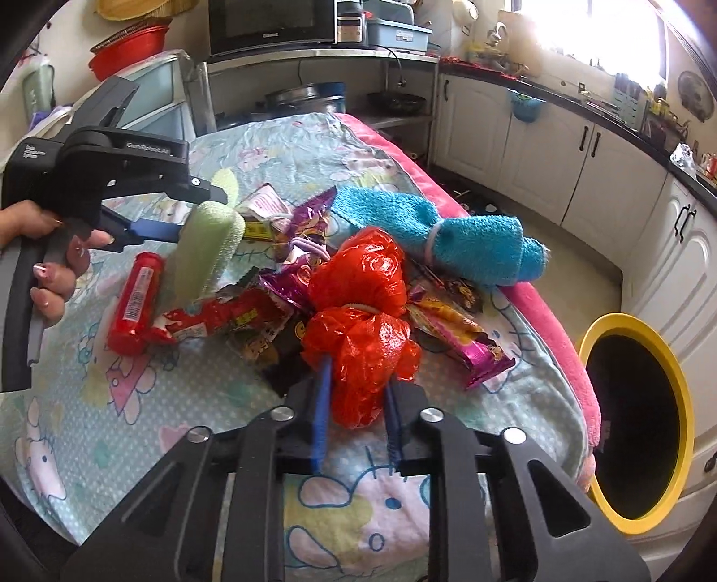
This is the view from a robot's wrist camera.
Which one's nearer, pixel (x=469, y=331) or pixel (x=478, y=113)?
Answer: pixel (x=469, y=331)
Which one's nearer, pixel (x=294, y=513) or pixel (x=157, y=230)?
Answer: pixel (x=294, y=513)
Which one's nearer, pixel (x=141, y=229) or pixel (x=377, y=312)?
Answer: pixel (x=377, y=312)
Compute the depth of pixel (x=184, y=88) in camera coordinates. Answer in cm. Leave out the unit.
Answer: 54.3
